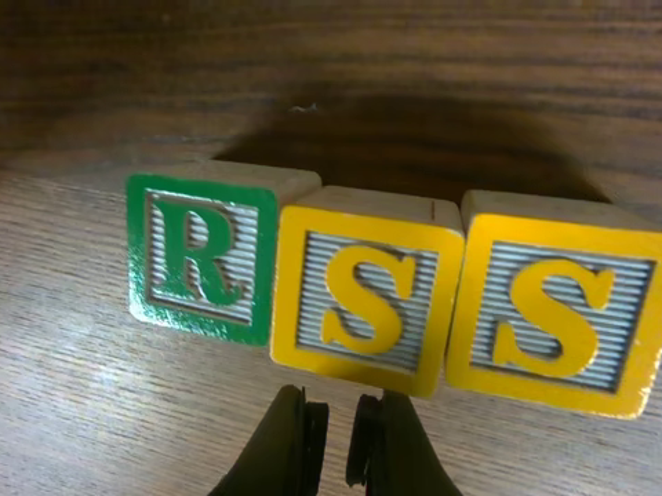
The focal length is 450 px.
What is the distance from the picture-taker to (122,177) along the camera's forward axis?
0.116 m

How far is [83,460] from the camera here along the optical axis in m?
0.147

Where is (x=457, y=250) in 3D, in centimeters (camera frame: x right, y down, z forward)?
(2.0, 0.0, 7.1)

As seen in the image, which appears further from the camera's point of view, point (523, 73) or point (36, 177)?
point (36, 177)

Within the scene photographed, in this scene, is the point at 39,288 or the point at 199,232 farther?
the point at 39,288

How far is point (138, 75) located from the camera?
0.108m

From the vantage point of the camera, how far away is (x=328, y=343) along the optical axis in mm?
81

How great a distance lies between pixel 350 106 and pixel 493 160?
0.106 feet

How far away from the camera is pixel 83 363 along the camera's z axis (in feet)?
0.446

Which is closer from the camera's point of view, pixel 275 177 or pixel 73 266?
pixel 275 177

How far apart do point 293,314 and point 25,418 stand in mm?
128

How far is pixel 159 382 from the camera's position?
5.15 inches

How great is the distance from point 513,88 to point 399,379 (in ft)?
0.201

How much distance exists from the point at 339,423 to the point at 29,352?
0.338 ft

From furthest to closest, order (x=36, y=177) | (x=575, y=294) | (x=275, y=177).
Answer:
(x=36, y=177)
(x=275, y=177)
(x=575, y=294)

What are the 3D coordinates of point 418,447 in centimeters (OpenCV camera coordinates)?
(1.3, 2.9, 6.6)

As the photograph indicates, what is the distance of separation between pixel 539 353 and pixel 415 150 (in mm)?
48

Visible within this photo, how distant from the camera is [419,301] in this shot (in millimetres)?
75

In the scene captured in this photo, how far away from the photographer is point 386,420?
73 millimetres

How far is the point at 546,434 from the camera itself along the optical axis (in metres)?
0.107

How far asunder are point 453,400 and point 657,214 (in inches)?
2.34

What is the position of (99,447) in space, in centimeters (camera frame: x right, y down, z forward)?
(-7.6, 6.6, 14.4)

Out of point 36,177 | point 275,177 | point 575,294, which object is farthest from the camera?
point 36,177
